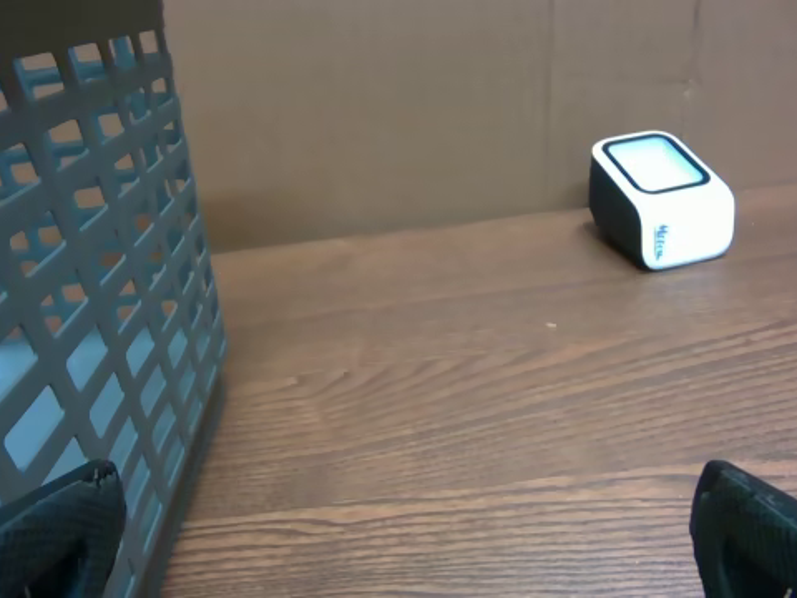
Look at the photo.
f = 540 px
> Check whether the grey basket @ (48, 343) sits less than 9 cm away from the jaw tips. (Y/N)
N
